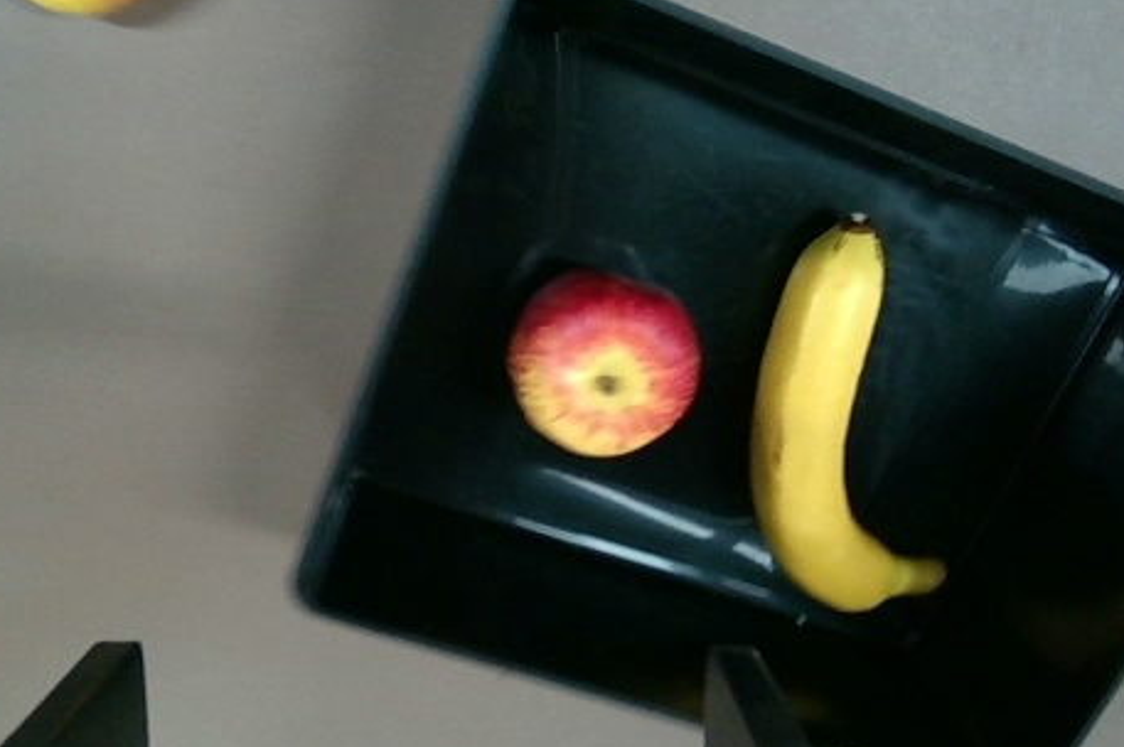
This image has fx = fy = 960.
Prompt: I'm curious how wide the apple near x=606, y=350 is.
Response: About 2.9 inches

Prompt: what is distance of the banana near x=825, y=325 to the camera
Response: About 15.3 inches

